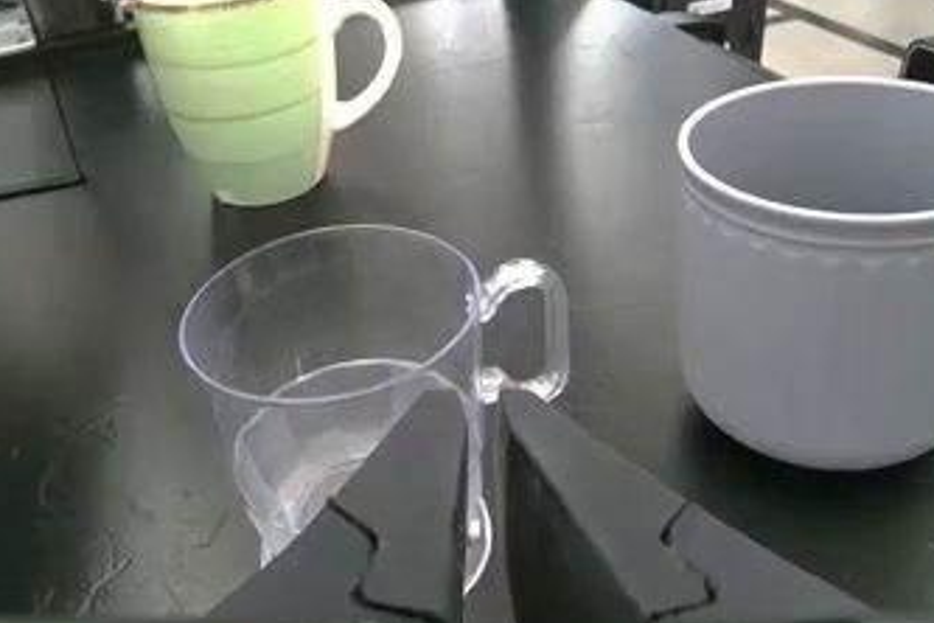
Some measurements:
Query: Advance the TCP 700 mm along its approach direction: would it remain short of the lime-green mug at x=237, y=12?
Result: no
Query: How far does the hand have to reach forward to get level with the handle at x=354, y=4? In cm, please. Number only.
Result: 36
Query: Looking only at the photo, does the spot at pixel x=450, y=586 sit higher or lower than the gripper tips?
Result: lower
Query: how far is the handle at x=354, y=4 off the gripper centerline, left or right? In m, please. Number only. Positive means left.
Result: 0.03
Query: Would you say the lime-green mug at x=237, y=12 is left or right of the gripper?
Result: left
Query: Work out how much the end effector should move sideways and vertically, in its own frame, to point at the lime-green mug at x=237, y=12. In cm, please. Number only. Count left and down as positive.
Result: (8, -3)
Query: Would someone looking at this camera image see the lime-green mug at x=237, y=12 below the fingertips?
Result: no
